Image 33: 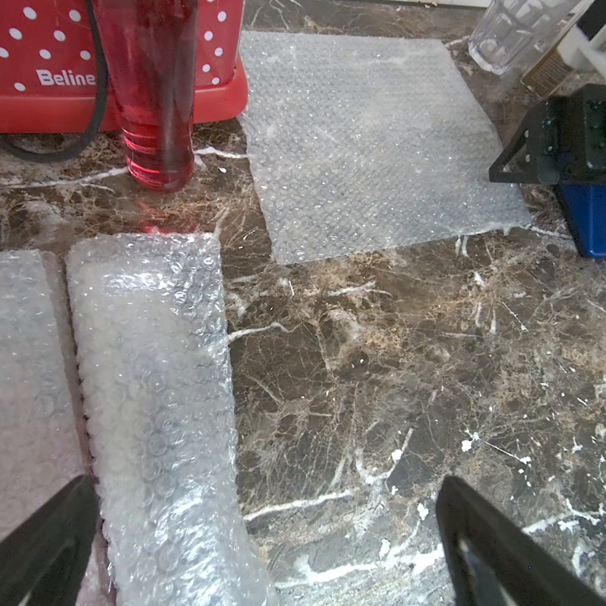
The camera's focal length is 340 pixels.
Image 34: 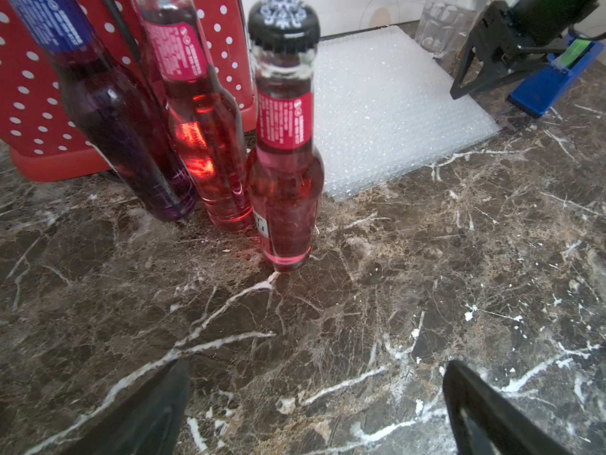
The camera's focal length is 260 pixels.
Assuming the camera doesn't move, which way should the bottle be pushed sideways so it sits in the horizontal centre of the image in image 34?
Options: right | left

right

